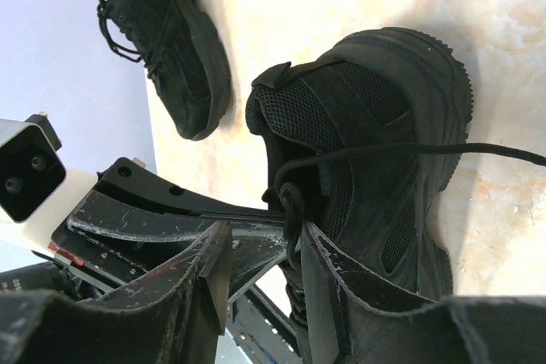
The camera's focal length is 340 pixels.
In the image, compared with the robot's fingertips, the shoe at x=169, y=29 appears higher.
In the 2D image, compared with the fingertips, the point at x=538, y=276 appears lower.
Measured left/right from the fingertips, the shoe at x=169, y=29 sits 11.0 centimeters to the left.
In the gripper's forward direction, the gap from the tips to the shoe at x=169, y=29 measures 28.5 centimeters.
